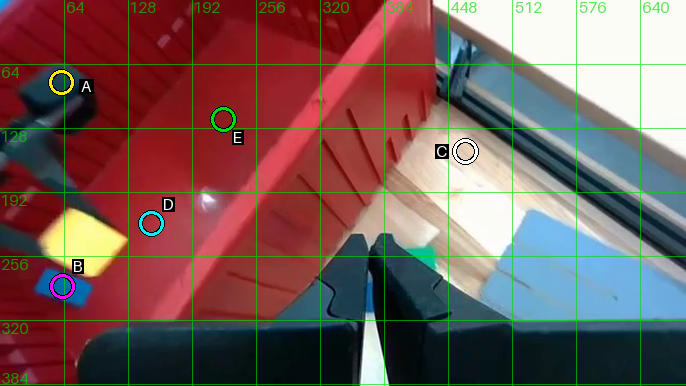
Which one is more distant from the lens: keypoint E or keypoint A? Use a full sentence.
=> Between keypoint E and keypoint A, the greater distance from the camera belongs to keypoint E.
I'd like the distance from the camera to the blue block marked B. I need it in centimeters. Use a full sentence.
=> In this image, the depth of the blue block marked B is roughly 46.2cm.
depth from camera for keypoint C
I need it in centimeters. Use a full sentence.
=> In this image, the depth of keypoint C is roughly 40.3cm.
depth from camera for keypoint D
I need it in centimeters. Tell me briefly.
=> The z-distance from the camera to keypoint D is 47.2cm.
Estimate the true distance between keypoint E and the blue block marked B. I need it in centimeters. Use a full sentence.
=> The 3D distance between keypoint E and the blue block marked B comes to 31.0cm.
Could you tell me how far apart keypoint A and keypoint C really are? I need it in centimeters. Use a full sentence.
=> As the crow flies, keypoint A to keypoint C is 38.5cm.
